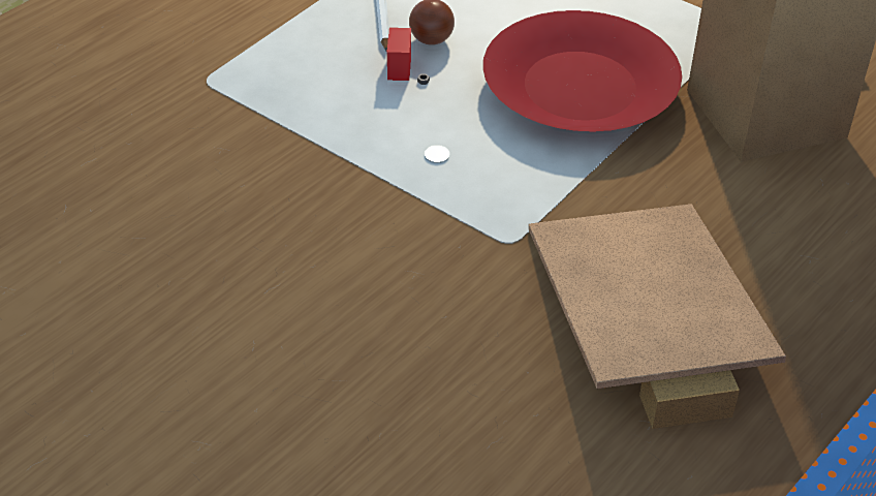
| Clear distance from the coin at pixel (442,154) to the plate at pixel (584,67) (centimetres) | 6.5 cm |
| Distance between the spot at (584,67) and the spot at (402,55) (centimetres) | 16.9 cm |
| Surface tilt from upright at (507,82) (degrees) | 60 deg |
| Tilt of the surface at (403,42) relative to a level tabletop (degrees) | 0 deg |
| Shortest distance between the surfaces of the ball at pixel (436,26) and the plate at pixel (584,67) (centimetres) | 4.2 cm |
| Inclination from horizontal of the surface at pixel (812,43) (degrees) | 90 deg |
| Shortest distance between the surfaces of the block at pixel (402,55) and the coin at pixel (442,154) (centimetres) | 9.6 cm |
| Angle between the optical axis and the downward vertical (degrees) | 45 deg |
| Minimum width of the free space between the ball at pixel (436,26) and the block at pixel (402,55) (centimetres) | 1.0 cm |
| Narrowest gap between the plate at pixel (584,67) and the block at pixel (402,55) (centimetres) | 6.6 cm |
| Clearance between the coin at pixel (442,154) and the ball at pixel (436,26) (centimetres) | 13.5 cm |
